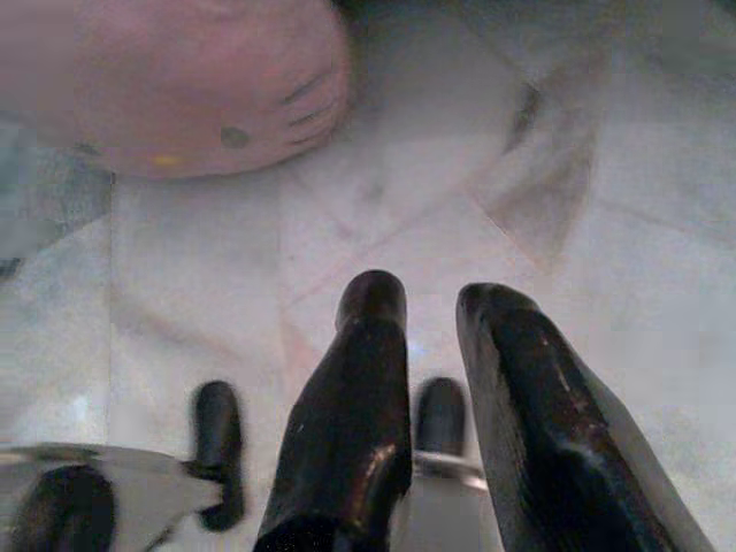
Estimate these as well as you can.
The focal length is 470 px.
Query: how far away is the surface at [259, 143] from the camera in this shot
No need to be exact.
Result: Around 59 centimeters.
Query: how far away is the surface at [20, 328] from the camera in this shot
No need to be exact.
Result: Around 74 centimeters.
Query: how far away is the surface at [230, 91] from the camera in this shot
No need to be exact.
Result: Around 49 centimeters.
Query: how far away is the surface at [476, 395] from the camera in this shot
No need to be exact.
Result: Around 9 centimeters.
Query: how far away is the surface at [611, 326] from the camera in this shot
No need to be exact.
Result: Around 59 centimeters.
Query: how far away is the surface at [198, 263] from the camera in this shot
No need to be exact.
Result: Around 69 centimeters.
